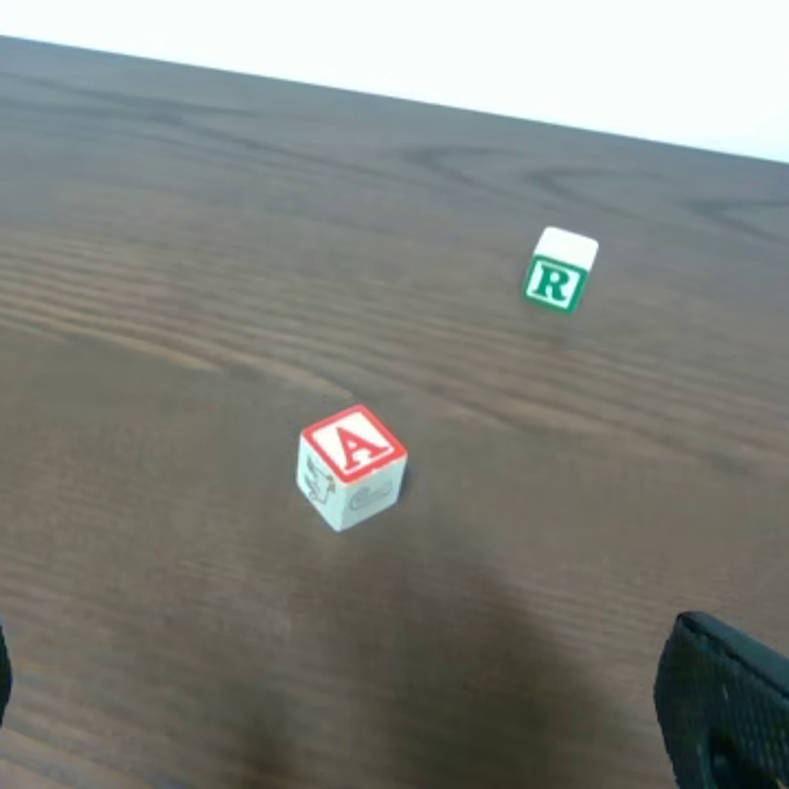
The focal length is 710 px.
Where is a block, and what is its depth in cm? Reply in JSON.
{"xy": [353, 452], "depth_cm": 26.2}
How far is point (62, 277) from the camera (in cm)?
37.2
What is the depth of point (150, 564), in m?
0.256
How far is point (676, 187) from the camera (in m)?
0.504
